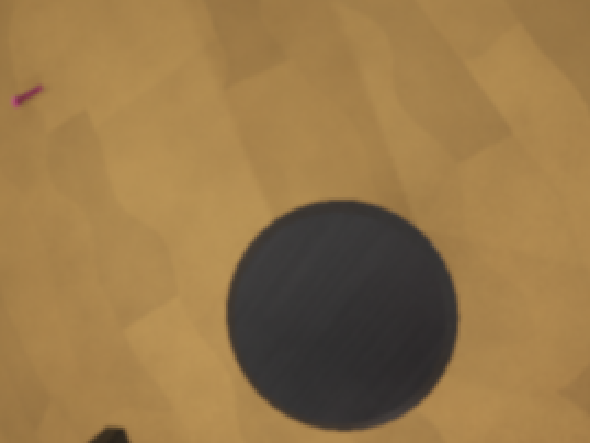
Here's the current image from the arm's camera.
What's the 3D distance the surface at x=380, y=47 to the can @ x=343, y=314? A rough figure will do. Around 7 inches
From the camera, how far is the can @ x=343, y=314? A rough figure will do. Around 5 inches
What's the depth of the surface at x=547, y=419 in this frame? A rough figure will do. Around 9 inches
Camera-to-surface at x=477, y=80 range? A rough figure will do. Around 9 inches
